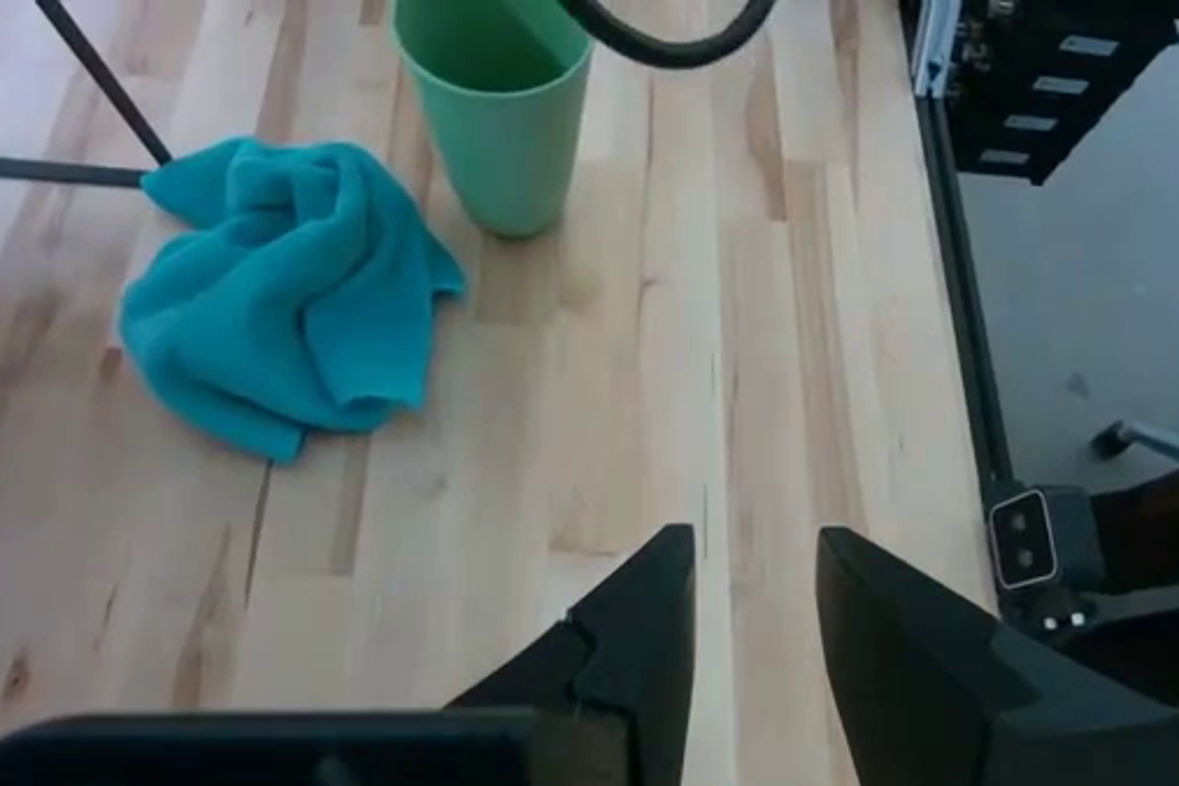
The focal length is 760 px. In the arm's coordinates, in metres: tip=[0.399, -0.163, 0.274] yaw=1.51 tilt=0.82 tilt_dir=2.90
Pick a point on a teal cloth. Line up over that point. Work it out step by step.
Teal cloth: at (277, 310)
Where the gripper would land: (606, 718)
Offset right in the picture ~ -0.161 m
Offset up in the picture ~ 0.164 m
Picture right, in the arm's axes = (cos(yaw), sin(yaw)) = (cos(1.51), sin(1.51)) = (0.061, 0.998)
Picture up, in the arm's axes = (-sin(yaw), cos(yaw)) = (-0.998, 0.061)
Move = offset right * picture right + offset up * picture up = -0.161 * (0.061, 0.998) + 0.164 * (-0.998, 0.061) = (-0.173, -0.151) m
New position = tip + move = (0.399, -0.163) + (-0.173, -0.151) = (0.226, -0.314) m
Distance to move = sqrt((-0.173)**2 + (-0.151)**2) = 0.230 m
Lined up to begin with (within 0.02 m)? 0.230 >= 0.02, so no
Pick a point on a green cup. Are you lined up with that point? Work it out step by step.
Green cup: at (494, 49)
Where the gripper would land: (606, 718)
Offset right in the picture ~ -0.079 m
Offset up in the picture ~ 0.296 m
Picture right, in the arm's axes = (cos(yaw), sin(yaw)) = (cos(1.51), sin(1.51)) = (0.061, 0.998)
Picture up, in the arm's axes = (-sin(yaw), cos(yaw)) = (-0.998, 0.061)
Move = offset right * picture right + offset up * picture up = -0.079 * (0.061, 0.998) + 0.296 * (-0.998, 0.061) = (-0.300, -0.061) m
New position = tip + move = (0.399, -0.163) + (-0.300, -0.061) = (0.099, -0.224) m
Distance to move = sqrt((-0.300)**2 + (-0.061)**2) = 0.306 m
Lined up (within 0.02 m)? 0.306 >= 0.02, so no
